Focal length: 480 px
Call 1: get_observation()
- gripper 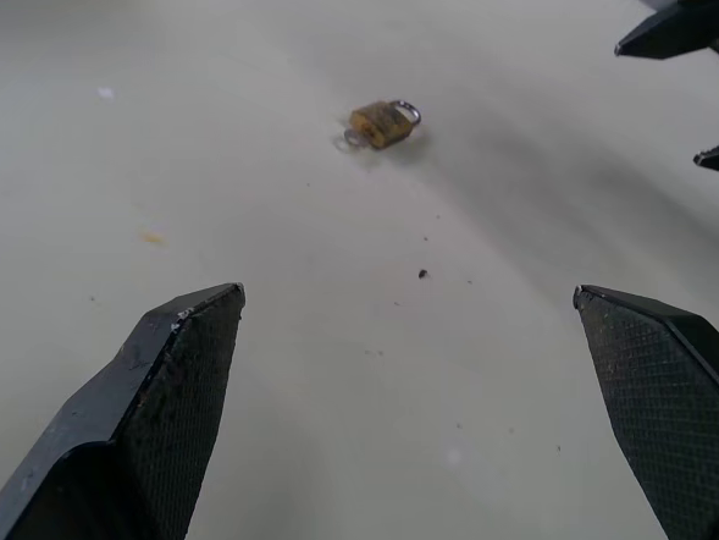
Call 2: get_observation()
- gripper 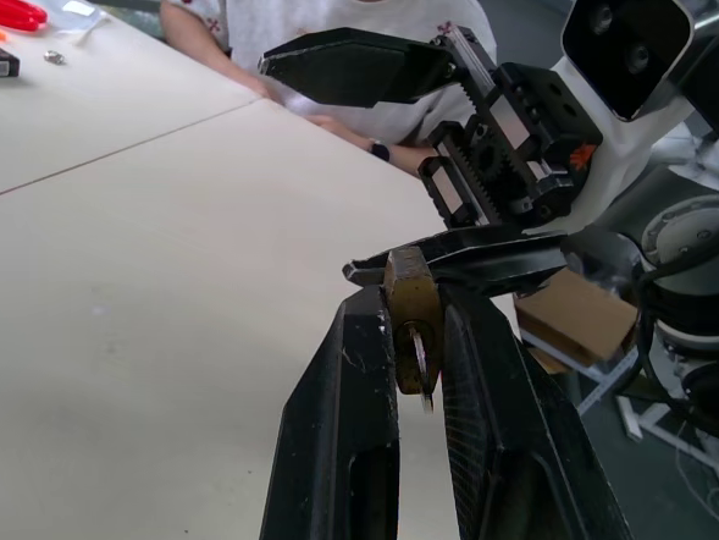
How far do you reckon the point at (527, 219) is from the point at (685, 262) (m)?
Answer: 0.121
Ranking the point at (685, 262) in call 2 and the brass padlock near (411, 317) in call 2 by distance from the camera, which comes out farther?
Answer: point at (685, 262) in call 2
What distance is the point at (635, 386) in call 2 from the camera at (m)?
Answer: 0.322
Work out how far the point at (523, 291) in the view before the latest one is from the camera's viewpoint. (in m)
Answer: 0.203
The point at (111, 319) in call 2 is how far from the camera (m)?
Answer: 0.235
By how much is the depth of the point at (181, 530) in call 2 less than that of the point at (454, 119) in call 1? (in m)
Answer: 0.093
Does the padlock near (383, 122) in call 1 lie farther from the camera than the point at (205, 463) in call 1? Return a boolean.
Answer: True
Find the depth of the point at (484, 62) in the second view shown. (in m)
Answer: 0.161
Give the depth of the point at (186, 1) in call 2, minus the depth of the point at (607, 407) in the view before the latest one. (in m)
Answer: 0.681
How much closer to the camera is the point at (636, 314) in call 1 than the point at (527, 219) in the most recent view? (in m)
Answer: 0.080
